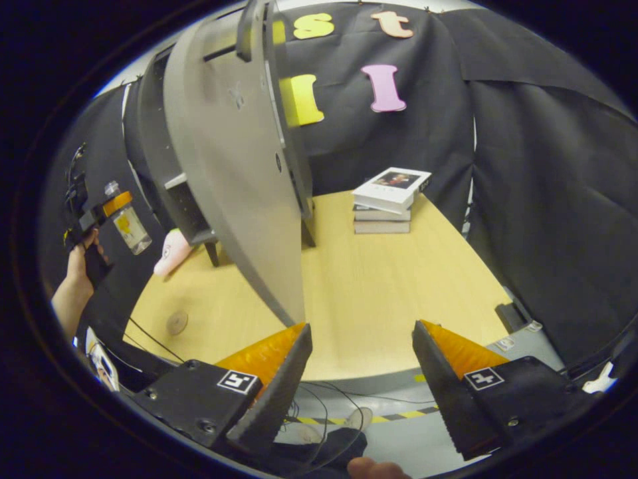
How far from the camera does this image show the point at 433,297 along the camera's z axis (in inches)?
15.62

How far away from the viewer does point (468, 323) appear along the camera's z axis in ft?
1.034

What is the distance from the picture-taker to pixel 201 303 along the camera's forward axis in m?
0.555

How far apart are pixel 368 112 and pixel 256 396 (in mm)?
996

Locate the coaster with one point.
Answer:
(177, 322)

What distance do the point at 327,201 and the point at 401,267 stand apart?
0.466 meters

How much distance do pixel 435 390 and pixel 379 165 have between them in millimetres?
951

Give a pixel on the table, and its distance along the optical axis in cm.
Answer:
[380,293], 45.1 cm

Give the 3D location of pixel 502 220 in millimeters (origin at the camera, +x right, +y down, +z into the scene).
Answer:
(885, -116, 756)

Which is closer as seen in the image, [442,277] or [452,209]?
[442,277]

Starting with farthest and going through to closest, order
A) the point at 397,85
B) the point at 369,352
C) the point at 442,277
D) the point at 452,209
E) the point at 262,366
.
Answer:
the point at 452,209, the point at 397,85, the point at 442,277, the point at 369,352, the point at 262,366

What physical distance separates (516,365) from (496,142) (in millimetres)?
1042

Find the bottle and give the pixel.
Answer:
(127,225)

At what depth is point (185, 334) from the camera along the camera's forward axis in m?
0.465

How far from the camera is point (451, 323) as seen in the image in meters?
0.331

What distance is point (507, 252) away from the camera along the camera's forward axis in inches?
31.09

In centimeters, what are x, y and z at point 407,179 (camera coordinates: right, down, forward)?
(26.2, -21.2, 58.9)

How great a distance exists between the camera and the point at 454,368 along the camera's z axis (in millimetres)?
70

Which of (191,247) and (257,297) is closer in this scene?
(257,297)

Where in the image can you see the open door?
[234,167]

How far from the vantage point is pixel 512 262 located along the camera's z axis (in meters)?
0.777
